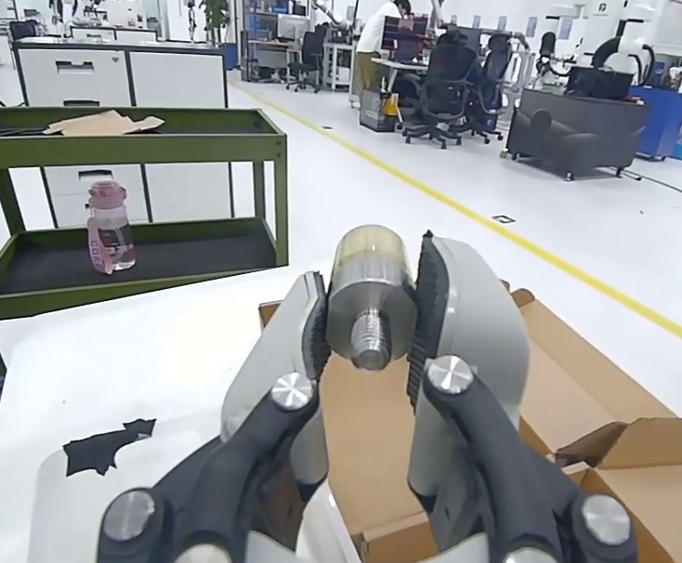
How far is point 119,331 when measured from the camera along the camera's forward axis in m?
0.647

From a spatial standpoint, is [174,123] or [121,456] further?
[174,123]

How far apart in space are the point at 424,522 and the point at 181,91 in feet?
6.202

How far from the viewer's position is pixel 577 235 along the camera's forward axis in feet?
7.953

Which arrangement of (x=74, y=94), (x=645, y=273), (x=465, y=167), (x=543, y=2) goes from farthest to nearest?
(x=543, y=2) → (x=465, y=167) → (x=645, y=273) → (x=74, y=94)

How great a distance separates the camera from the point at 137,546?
0.226 ft

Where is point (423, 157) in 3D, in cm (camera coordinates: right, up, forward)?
(68.6, 107.2, 375.7)

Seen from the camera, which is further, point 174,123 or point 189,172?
point 189,172

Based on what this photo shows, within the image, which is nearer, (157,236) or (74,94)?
(157,236)

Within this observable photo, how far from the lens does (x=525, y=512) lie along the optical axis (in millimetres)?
63

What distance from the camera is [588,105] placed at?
3.205m

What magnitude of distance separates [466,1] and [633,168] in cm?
411.5

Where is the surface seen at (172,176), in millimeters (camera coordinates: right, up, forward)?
(-794, 496, 2150)

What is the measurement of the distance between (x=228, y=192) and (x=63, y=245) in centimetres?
111.1

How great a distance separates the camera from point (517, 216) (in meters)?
2.640

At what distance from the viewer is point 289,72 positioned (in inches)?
248.57

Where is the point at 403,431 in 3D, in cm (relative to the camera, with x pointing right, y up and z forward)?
(6.7, -16.5, 48.7)

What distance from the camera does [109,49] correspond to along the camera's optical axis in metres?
1.671

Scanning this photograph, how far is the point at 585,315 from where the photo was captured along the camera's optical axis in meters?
1.736

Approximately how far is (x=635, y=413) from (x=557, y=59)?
4245 mm

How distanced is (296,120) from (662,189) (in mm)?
3495

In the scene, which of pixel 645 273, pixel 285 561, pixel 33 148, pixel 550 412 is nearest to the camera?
pixel 285 561

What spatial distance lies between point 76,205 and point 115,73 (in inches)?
22.21
